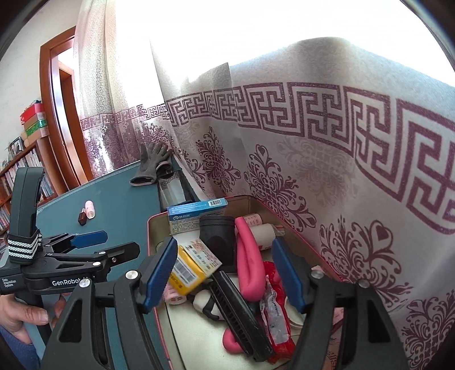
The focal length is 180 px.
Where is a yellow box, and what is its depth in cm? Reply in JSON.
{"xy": [190, 265], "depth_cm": 16.4}
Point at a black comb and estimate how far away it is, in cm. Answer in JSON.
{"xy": [239, 310], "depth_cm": 13.1}
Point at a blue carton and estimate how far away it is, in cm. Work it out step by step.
Location: (196, 212)
Opposite edges: (168, 221), (220, 211)
Span in the image = sqrt((220 - 168)**2 + (221 - 211)**2) = 53 px
Actual span ~ 7.6 cm
Depth = focal length * actual span / span in the image = 180 * 7.6 / 53 = 25.8 cm
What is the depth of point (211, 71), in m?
0.217
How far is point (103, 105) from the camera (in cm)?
53.6
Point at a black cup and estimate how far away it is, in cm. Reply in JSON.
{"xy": [217, 236], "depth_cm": 21.5}
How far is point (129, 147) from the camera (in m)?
0.649
